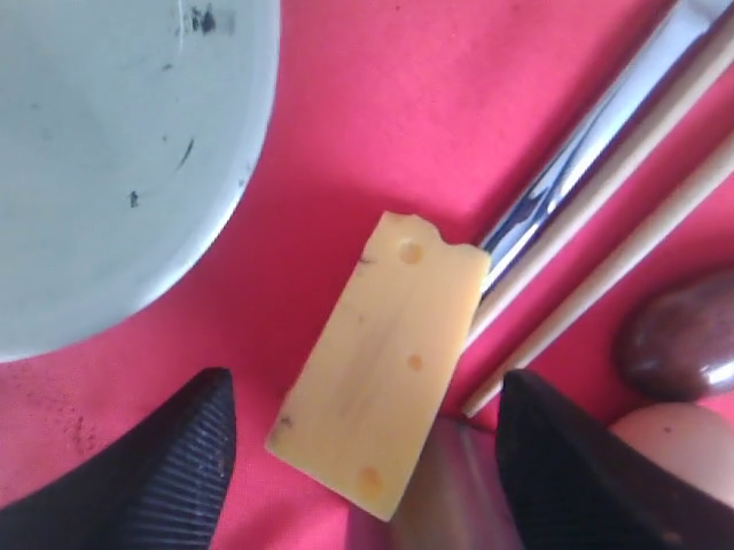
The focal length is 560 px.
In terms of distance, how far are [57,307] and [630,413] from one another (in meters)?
0.164

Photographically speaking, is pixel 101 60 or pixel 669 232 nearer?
pixel 101 60

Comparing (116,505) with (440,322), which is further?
(440,322)

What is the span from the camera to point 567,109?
0.146 metres

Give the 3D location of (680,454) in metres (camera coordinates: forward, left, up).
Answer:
(0.152, -0.084, -0.054)

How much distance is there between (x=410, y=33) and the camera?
138 mm

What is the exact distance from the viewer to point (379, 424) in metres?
0.134

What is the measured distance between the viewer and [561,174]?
0.149 m

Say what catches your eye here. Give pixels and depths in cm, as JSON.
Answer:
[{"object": "chopsticks", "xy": [619, 177], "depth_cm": 14.9}, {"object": "metal knife", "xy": [539, 195], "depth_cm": 15.2}]

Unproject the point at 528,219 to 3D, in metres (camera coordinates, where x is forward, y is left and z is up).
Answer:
(0.154, -0.044, 0.009)

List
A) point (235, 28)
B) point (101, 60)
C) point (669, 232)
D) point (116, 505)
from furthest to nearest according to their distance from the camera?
point (669, 232) > point (101, 60) > point (235, 28) > point (116, 505)

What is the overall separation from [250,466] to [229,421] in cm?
7.9

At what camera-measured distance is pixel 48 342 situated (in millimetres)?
106

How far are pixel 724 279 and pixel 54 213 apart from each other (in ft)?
0.568

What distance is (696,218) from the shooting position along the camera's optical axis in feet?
0.515

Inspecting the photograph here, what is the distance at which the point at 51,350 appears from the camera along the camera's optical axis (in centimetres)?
10.7

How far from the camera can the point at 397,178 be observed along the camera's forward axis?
0.496 feet
